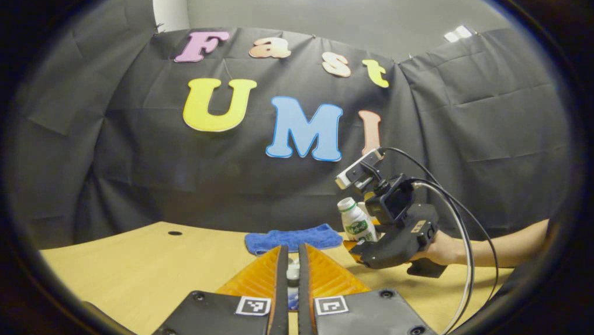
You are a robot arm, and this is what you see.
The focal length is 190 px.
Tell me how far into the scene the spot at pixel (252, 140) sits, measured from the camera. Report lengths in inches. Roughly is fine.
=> Somewhere near 32 inches.
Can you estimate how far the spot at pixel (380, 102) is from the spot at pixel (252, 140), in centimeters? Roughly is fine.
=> About 83 centimeters, straight-line.
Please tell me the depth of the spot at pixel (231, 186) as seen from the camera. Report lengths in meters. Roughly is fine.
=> 0.77 meters.
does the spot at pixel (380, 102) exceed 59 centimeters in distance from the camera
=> yes
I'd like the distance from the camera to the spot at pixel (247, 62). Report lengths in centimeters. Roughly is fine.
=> It's about 88 centimeters away.
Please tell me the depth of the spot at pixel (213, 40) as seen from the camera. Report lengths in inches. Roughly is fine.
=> It's roughly 33 inches from the lens.
